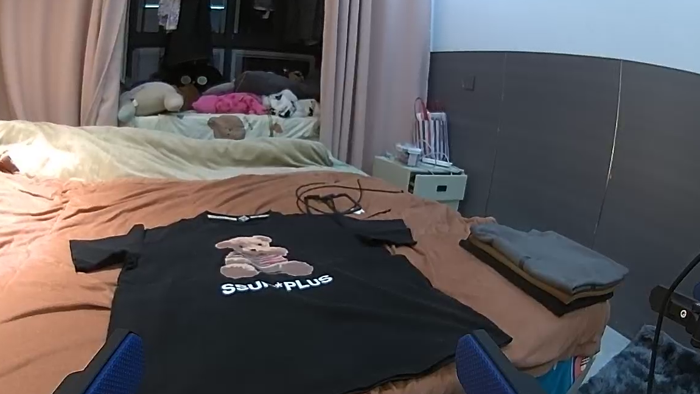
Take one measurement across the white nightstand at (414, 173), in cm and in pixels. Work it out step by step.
Real span ≈ 55.3 cm
Edges: (373, 160), (465, 191)
Span in pixels = √((465 − 373)² + (191 − 160)²) = 97 px
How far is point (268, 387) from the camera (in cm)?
39.5
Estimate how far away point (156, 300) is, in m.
0.566
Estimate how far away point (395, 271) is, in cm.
70.7
